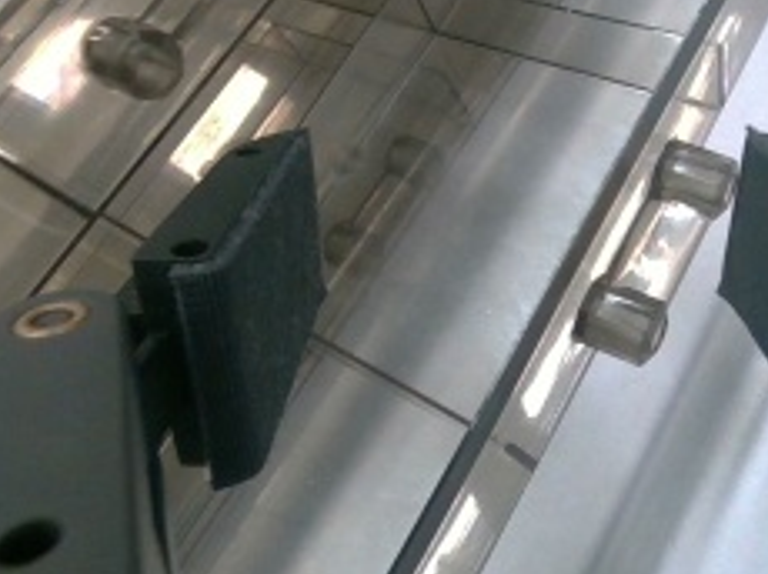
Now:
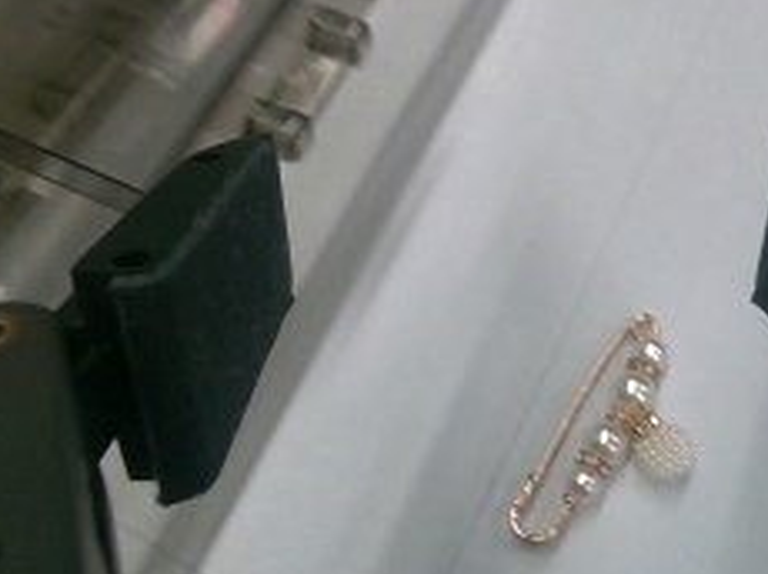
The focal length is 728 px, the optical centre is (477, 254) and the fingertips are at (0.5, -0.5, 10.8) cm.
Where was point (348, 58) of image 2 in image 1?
[713, 210]
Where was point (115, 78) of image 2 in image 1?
[401, 211]
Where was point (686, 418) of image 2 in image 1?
out of view
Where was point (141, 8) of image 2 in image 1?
[431, 127]
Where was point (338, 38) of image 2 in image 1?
[703, 187]
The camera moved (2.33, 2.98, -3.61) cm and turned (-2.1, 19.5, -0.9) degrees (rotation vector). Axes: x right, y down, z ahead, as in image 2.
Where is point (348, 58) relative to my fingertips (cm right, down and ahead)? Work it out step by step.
In image 1: (713, 210)
Lens distortion: small
With the camera's turn undone = (713, 210) rotated by (2.1, -19.5, 0.9) degrees = (459, 187)
Parallax in y = 187 - 58 = 129 px
Pixels from centre = 187 - 254 = -67 px
Depth = (focal length * move down - pixels from centre * move ahead) / parallax = (728 * 2.98 - (-67) * (-3.61)) / 129 = (2169.44 - 241.87) / 129 = 1927.57 / 129 = 14.9 cm
Right of the camera = (x - centre x) * depth / focal length = (348 - 477) * 14.9 / 728 = -2.6 cm
Down from the camera = (y - centre y) * depth / focal length = (58 - 254) * 14.9 / 728 = -4.0 cm
From the fingertips = (right, down, depth) - fingertips = (-2.6, -4.0, 14.9) - (0.5, -0.5, 10.8) = (-3.1, -3.5, 4.1) cm
If I closed now, would that point be between the fingertips? no
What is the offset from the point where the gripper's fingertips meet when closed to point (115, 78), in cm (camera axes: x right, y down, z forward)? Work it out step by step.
In image 1: (401, 211)
Lens distortion: small
With the camera's turn undone = (401, 211) rotated by (2.1, -19.5, 0.9) degrees = (131, 175)
Parallax in y = 175 - 78 = 97 px
Pixels from centre = 175 - 254 = -79 px
Depth = (focal length * move down - pixels from centre * move ahead) / parallax = (728 * 2.98 - (-79) * (-3.61)) / 97 = (2169.44 - 285.19) / 97 = 1884.25 / 97 = 19.4 cm
Right of the camera ≈ -9.8 cm
Down from the camera ≈ -4.7 cm
From the fingertips = (right, down, depth) - fingertips = (-9.8, -4.7, 19.4) - (0.5, -0.5, 10.8) = (-10.3, -4.2, 8.6) cm
If I closed now, would that point be between the fingertips? no
